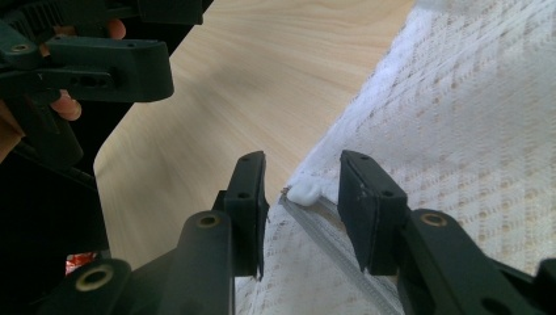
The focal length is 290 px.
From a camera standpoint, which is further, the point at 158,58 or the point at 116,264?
the point at 158,58

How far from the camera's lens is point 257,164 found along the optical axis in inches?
3.55

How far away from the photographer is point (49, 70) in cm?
10.2

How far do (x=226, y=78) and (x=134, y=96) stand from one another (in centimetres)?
13.1

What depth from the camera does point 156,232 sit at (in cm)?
19.9

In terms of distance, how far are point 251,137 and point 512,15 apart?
0.447 feet

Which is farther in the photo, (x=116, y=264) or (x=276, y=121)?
(x=276, y=121)

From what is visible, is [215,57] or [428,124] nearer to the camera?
[428,124]

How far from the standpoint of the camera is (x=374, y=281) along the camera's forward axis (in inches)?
3.44

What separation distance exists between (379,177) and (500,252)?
0.05 m

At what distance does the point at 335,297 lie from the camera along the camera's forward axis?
97 mm

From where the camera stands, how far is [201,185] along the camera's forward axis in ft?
0.63

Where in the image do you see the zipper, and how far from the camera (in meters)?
[328, 232], 0.122 meters

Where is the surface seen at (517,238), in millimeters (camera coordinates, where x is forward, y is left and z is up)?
(86, -73, -25)

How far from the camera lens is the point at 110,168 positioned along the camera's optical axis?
0.955 feet

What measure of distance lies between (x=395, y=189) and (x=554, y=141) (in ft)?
0.20

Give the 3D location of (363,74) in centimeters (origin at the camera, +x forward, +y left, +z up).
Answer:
(15.2, -4.6, 4.4)

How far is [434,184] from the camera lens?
0.350ft
